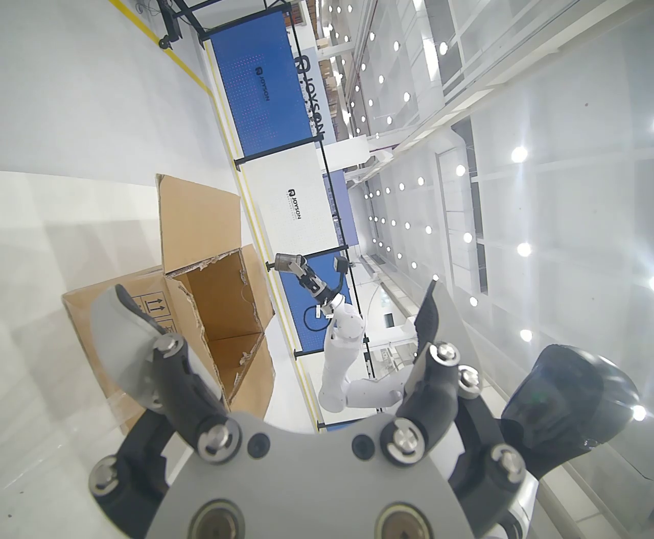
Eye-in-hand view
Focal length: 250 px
> Say whether the point at column 470, row 107 sits closer to the lens than the point at column 438, row 215 does.
Yes
> What's the camera depth reading for the point at column 570, row 135 in m?
2.95 meters
> Need depth of the point at column 301, row 162 from the camera. [m]
3.03 meters
